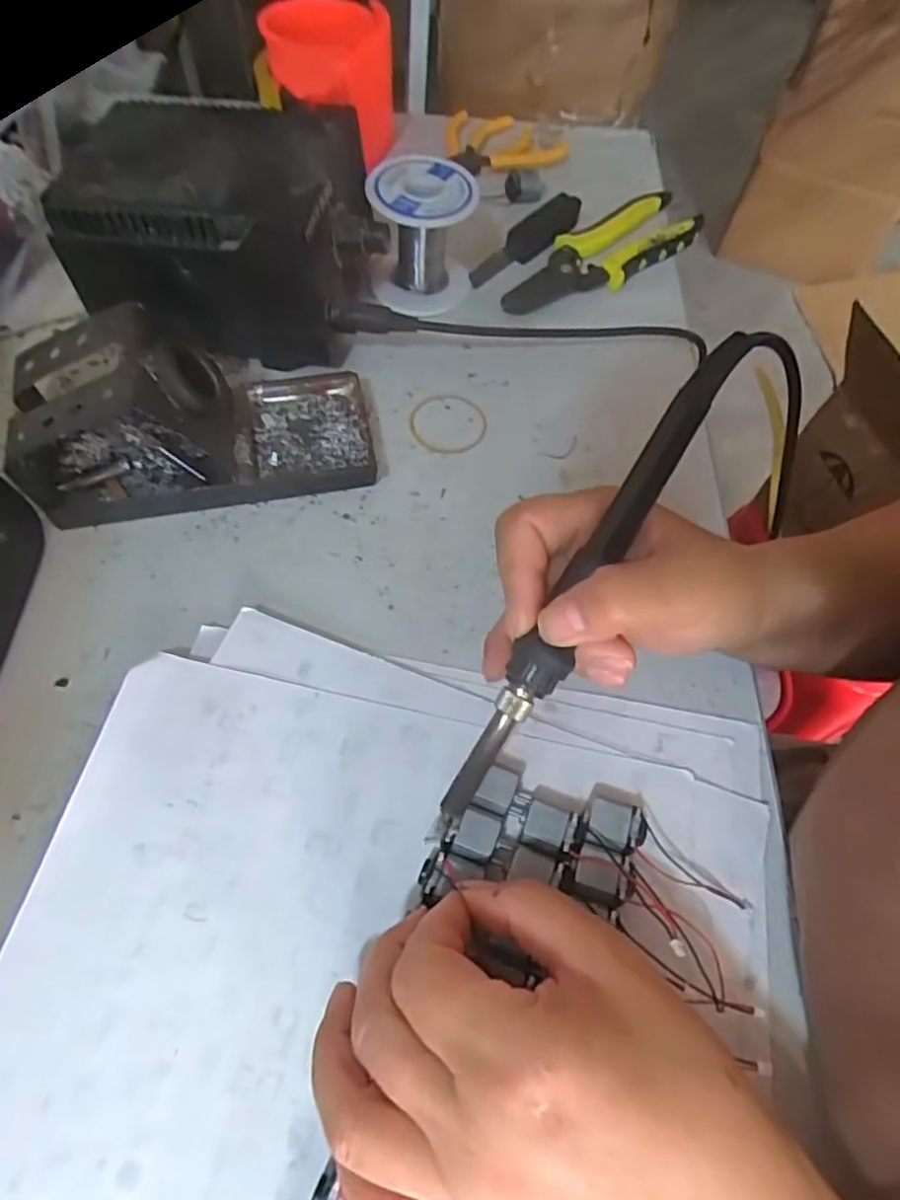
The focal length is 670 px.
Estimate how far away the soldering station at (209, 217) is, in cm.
37.4
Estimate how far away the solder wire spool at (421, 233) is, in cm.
40.9
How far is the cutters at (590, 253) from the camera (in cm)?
44.5
